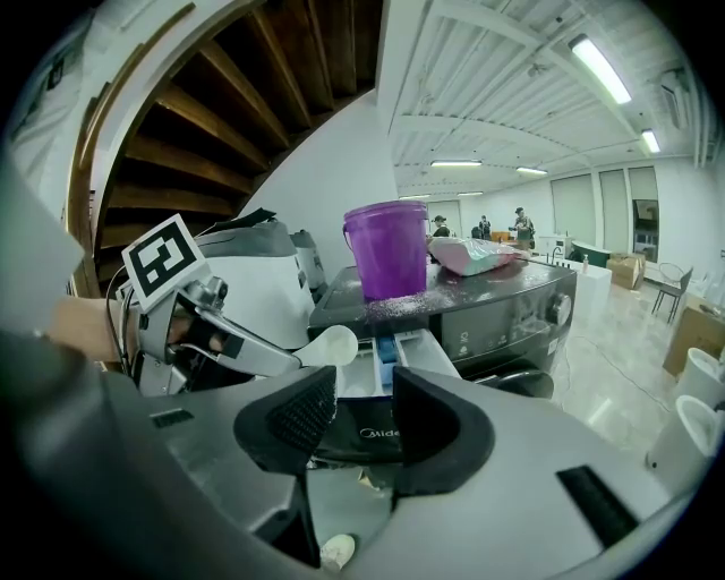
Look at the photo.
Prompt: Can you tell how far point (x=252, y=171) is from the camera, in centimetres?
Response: 123.4 cm

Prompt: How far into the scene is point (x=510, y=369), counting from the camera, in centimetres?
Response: 25.1 cm

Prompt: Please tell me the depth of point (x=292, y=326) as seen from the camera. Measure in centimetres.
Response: 48.6 cm

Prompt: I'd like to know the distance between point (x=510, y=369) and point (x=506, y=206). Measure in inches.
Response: 218.1 in

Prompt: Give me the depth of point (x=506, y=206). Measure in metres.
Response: 3.687 m

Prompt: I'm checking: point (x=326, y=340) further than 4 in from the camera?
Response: yep

